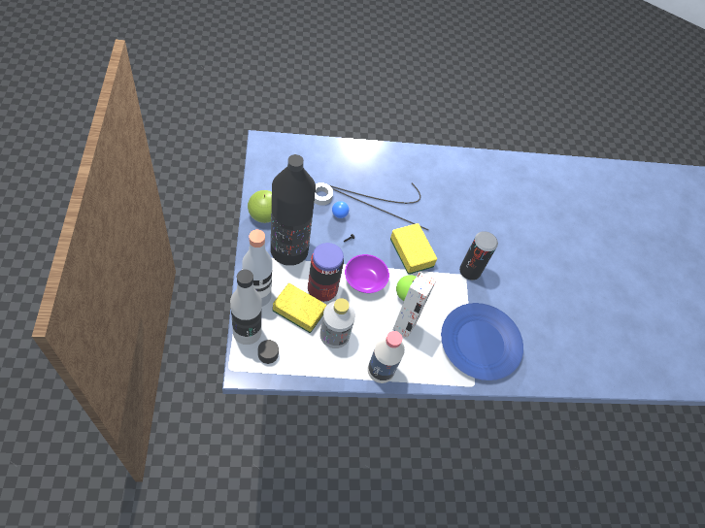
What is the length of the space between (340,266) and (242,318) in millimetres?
229

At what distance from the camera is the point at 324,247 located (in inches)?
51.08

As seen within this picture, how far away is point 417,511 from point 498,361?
0.79 meters

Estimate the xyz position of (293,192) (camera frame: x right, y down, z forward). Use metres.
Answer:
(-0.115, -0.140, 1.224)

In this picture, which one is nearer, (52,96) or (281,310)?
(281,310)

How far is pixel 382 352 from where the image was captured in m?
1.21

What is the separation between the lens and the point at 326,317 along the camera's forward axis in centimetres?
126.1

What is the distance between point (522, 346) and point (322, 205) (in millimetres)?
579

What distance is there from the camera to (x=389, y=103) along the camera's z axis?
2842mm

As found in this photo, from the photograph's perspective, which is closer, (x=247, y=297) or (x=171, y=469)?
(x=247, y=297)

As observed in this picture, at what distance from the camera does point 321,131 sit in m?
2.70

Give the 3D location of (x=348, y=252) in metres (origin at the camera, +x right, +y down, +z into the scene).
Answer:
(-0.010, -0.026, 1.471)

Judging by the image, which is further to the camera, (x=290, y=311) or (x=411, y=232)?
(x=411, y=232)

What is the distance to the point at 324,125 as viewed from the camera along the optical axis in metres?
2.72

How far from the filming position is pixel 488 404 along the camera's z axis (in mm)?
2127

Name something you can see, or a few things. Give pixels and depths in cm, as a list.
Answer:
- bottle [246, 310]: 119.3 cm
- ball [340, 210]: 148.8 cm
- sponge [299, 308]: 133.9 cm

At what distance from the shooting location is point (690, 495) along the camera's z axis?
6.702 ft

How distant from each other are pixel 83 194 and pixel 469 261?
0.81 metres
